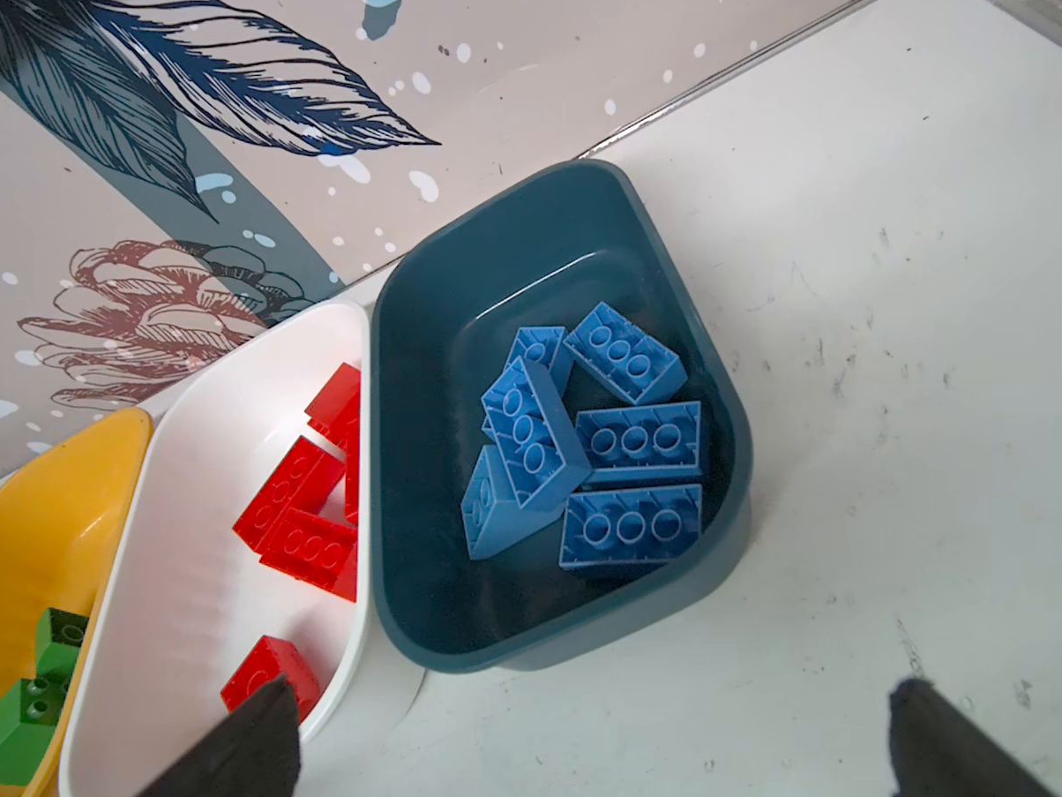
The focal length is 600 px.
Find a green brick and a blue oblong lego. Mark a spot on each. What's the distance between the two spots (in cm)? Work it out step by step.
Green brick: at (11, 736), depth ≈ 33.0 cm
Blue oblong lego: at (629, 361), depth ≈ 30.5 cm
Offset in the image plane ≈ 39.4 cm
Depth offset = 33.0 - 30.5 = 2.5 cm
Distance = √(offset in the image plane² + depth offset²) = √(39.4² + 2.5²) = 39.5 cm
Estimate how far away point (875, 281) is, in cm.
30.2
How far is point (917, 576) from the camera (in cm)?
22.8
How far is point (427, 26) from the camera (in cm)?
42.0
